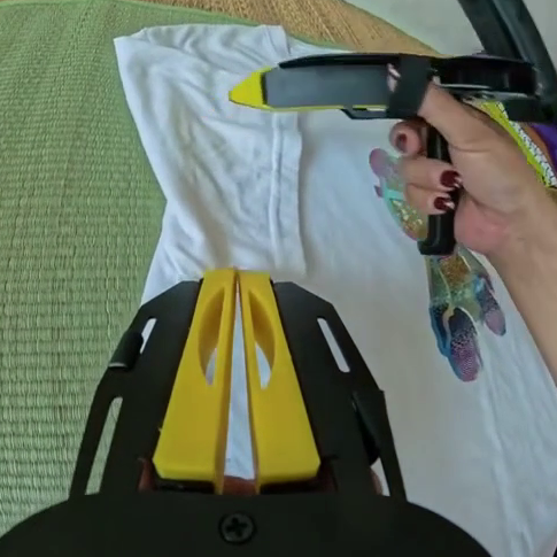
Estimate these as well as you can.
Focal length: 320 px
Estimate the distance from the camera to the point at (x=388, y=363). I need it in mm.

220

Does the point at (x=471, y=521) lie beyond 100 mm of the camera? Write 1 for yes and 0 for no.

1

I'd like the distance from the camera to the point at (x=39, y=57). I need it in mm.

192

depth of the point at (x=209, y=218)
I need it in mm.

200

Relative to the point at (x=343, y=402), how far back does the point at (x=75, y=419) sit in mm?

56

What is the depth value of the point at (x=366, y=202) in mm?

274

